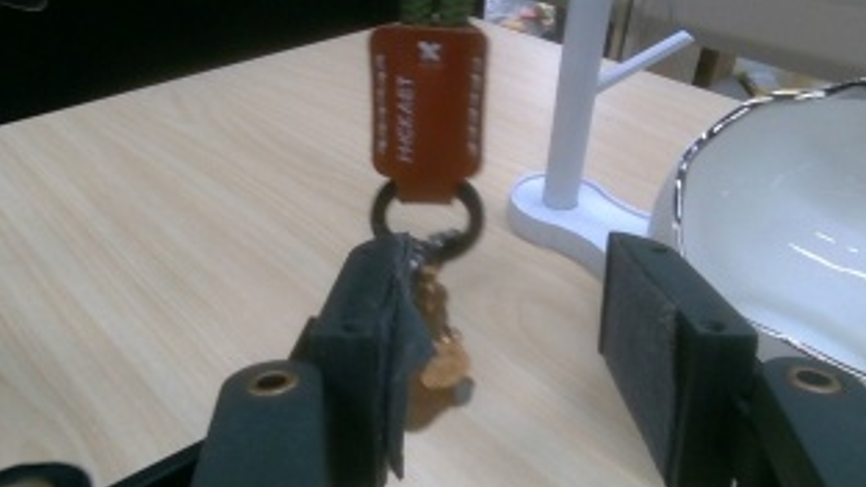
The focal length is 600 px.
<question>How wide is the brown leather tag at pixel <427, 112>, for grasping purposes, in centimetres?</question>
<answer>around 2.4 centimetres</answer>
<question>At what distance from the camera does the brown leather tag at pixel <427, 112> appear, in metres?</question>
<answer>around 0.127 metres</answer>
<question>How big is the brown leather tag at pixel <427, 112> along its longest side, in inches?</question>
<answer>around 1.5 inches</answer>
